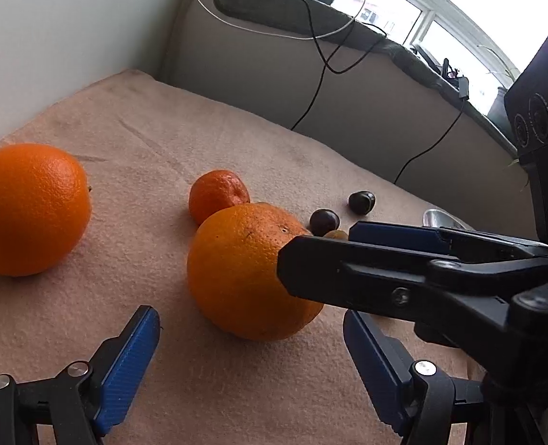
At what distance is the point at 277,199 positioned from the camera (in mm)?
257

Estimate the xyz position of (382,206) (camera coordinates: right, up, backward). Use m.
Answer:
(0.130, 0.019, -0.338)

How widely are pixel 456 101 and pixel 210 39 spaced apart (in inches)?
18.59

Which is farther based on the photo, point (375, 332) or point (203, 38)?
point (203, 38)

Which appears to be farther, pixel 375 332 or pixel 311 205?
pixel 311 205

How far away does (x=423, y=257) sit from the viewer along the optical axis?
7.1cm

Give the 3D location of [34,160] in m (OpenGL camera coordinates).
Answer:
(-0.104, 0.029, -0.096)

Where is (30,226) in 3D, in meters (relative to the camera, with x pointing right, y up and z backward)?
(-0.100, -0.001, -0.091)

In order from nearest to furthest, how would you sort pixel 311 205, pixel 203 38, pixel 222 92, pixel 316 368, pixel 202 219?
pixel 316 368 < pixel 202 219 < pixel 311 205 < pixel 203 38 < pixel 222 92

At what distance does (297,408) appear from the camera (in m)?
0.13

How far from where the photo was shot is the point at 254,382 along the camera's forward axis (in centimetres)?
12.8

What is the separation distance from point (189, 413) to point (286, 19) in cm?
51.2

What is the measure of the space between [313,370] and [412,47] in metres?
0.98

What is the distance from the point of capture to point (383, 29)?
40.85 inches

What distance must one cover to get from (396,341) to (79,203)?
144 mm

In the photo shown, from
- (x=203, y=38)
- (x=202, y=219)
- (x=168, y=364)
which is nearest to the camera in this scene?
(x=168, y=364)

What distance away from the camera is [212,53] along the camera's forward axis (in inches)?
17.34

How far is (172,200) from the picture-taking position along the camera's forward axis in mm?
196

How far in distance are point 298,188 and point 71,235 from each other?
8.24 inches

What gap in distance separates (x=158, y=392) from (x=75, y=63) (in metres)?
0.29

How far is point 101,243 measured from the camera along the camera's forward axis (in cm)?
14.5

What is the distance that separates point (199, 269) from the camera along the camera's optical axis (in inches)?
4.81

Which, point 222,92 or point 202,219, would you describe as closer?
point 202,219
